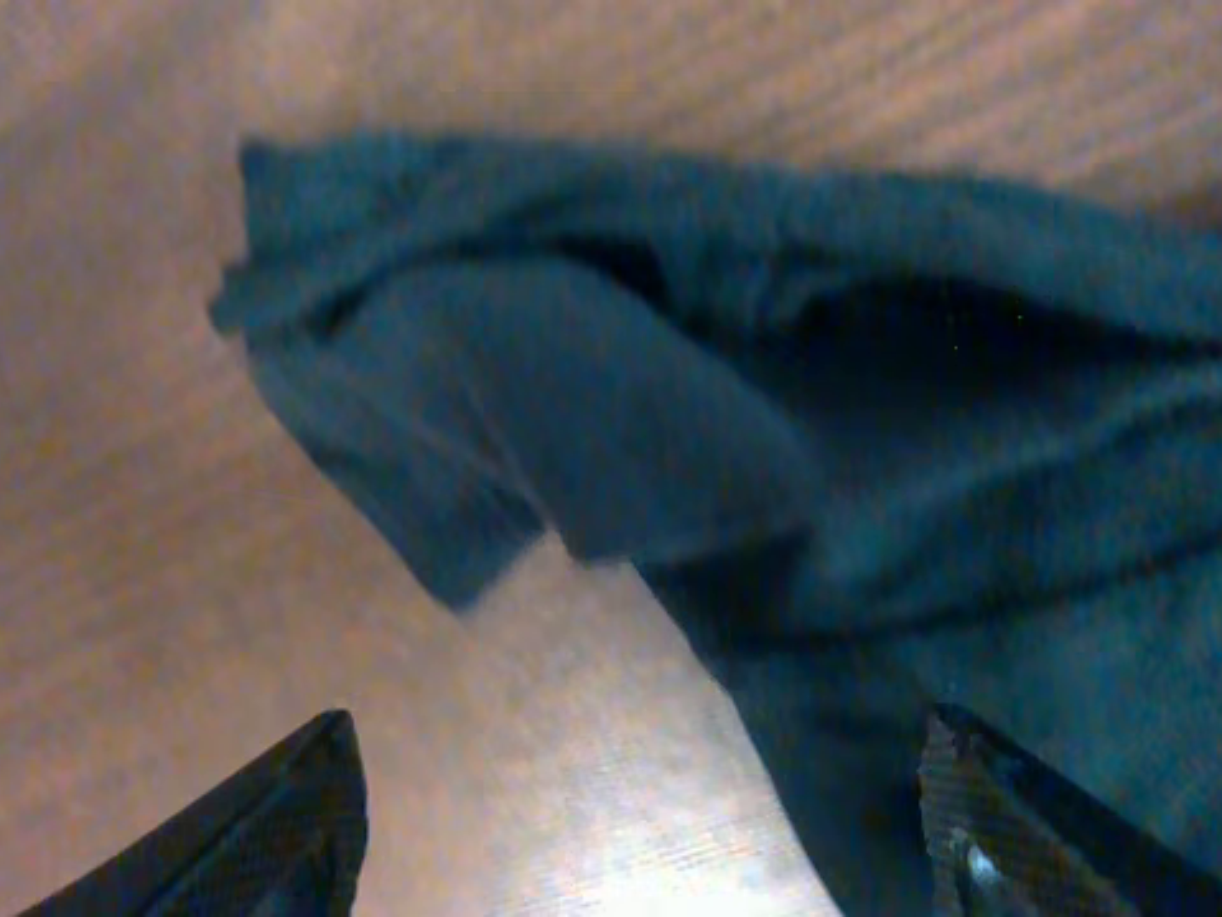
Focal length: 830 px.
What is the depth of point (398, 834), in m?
0.17
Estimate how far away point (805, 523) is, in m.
0.13
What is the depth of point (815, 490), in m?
0.12
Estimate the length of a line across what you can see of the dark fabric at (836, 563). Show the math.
Physical span ~ 11.3 cm
Endpoints: (819, 868), (859, 176)
Span in pixels = sqrt((859 - 819)**2 + (868 - 176)**2) = 693 px
